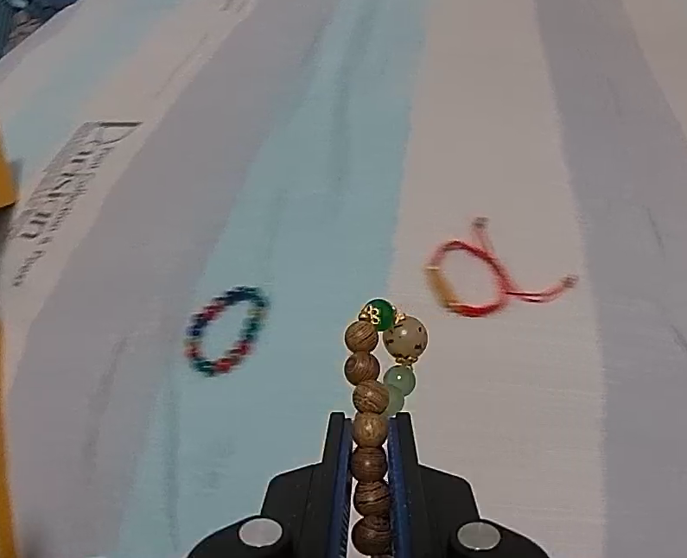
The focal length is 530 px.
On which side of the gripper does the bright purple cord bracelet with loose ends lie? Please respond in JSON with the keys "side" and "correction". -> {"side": "right", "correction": "The cord bracelet with loose ends is red, not purple."}
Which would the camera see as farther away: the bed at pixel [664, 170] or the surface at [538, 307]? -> bed at pixel [664, 170]
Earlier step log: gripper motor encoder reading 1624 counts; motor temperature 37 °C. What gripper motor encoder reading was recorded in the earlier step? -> The recorded gripper motor encoder reading was 1624 counts.
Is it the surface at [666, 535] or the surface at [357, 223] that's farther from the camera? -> surface at [357, 223]
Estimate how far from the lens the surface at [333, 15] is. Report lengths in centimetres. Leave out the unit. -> 69.6
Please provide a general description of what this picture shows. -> A black gripper holds a beaded bracelet above a striped fabric surface, on which a multicoloured beaded bracelet and a red cord bracelet are lying.
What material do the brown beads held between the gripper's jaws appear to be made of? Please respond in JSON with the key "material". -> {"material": "wood"}
